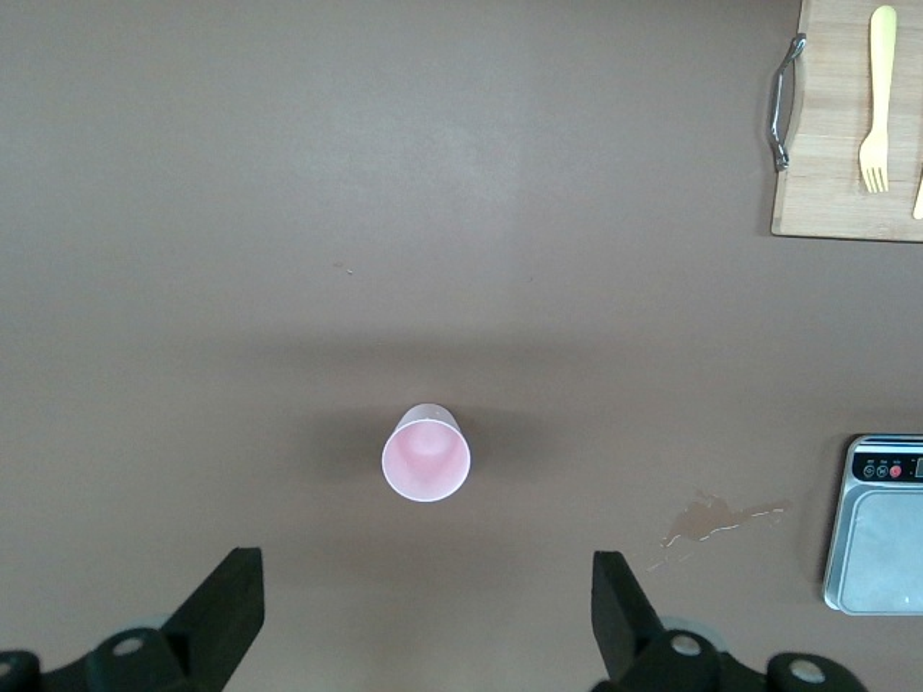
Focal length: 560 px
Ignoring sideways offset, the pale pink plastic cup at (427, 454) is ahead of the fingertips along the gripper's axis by 15 in.
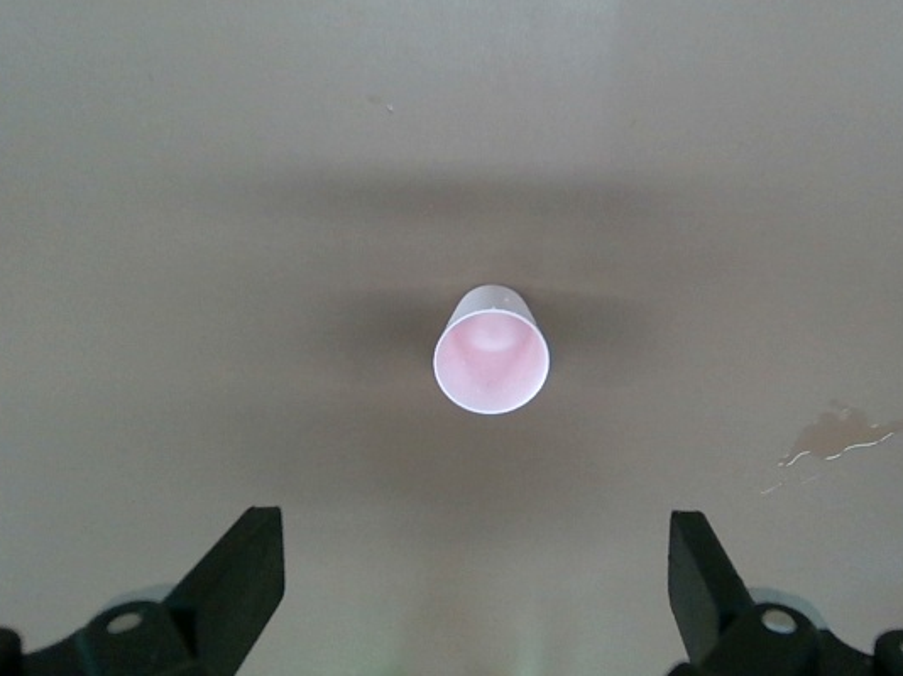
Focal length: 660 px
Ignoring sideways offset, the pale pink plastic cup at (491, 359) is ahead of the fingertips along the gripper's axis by 13 in.
